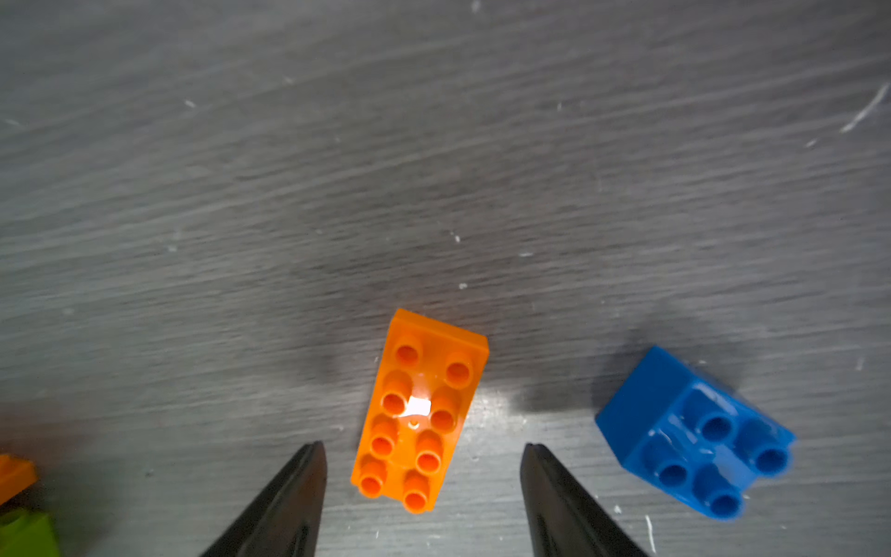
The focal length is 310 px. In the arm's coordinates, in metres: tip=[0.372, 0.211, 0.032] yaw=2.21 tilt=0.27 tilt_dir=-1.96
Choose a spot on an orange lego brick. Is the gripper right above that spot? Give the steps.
Orange lego brick: at (434, 356)
Spot straight below the gripper: (437, 445)
Offset right in the picture ≈ -0.002 m
Offset up in the picture ≈ 0.028 m
Picture right, in the arm's axes = (cos(yaw), sin(yaw)) = (cos(2.21), sin(2.21)) = (-0.597, 0.803)
Picture up, in the arm's axes = (-sin(yaw), cos(yaw)) = (-0.803, -0.597)
Move = offset right × picture right + offset up × picture up = -0.002 × (-0.597, 0.803) + 0.028 × (-0.803, -0.597) = (-0.021, -0.018) m
Goal = tip + move = (0.372, 0.211) + (-0.021, -0.018) = (0.351, 0.193) m
Length of the move = √((-0.021)² + (-0.018)²) = 0.028 m
Lined up (within 0.02 m)? 0.028 ≥ 0.02, so no
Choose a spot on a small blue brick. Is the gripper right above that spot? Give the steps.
Small blue brick: at (688, 437)
Spot straight below the gripper: (437, 445)
Offset right in the picture ≈ 0.068 m
Offset up in the picture ≈ 0.014 m
Picture right, in the arm's axes = (cos(yaw), sin(yaw)) = (cos(2.21), sin(2.21)) = (-0.597, 0.803)
Picture up, in the arm's axes = (-sin(yaw), cos(yaw)) = (-0.803, -0.597)
Move = offset right × picture right + offset up × picture up = 0.068 × (-0.597, 0.803) + 0.014 × (-0.803, -0.597) = (-0.052, 0.046) m
Goal = tip + move = (0.372, 0.211) + (-0.052, 0.046) = (0.320, 0.257) m
Length of the move = √((-0.052)² + 0.046²) = 0.069 m
Lined up (within 0.02 m)? 0.069 ≥ 0.02, so no
